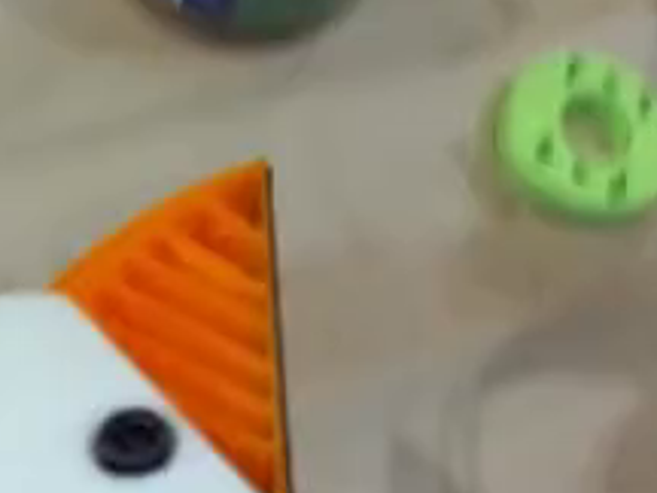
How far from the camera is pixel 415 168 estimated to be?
1.723ft

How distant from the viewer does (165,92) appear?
50.9cm

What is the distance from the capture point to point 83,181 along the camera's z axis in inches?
18.99

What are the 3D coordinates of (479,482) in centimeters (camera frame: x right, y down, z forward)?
(6.3, 9.8, 47.5)

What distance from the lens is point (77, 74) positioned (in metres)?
0.50

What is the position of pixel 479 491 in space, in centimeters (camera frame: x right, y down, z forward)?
(6.2, 10.2, 47.3)

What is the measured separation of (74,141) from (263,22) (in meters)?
0.10

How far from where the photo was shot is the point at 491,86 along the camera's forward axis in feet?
1.82

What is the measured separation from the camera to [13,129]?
483 millimetres

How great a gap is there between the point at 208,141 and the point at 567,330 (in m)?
0.18

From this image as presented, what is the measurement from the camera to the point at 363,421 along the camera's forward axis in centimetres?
47.2

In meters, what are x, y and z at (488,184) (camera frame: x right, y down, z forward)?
(0.076, -0.030, 0.532)

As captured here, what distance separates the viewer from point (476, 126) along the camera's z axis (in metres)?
0.54

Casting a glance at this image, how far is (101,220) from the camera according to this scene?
0.48m

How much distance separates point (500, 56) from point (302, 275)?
0.16 m
